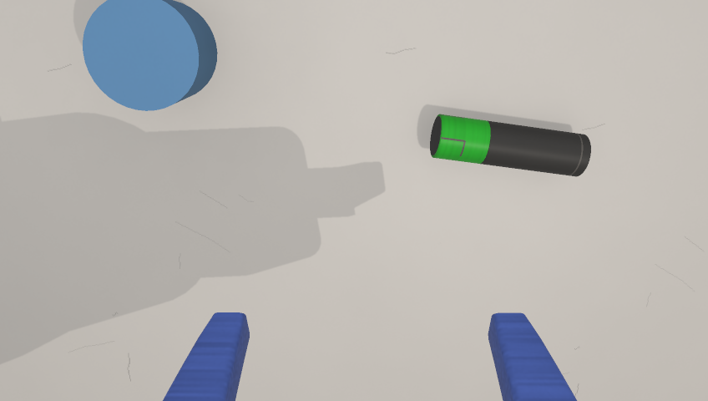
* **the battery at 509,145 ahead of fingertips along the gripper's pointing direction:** 64 mm
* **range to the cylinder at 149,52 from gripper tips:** 93 mm
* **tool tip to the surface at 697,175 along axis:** 77 mm
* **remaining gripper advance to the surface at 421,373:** 45 mm
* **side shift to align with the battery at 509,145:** 45 mm right
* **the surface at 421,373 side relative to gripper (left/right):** Right
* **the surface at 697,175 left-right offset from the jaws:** 118 mm right
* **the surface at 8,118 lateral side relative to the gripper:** Left
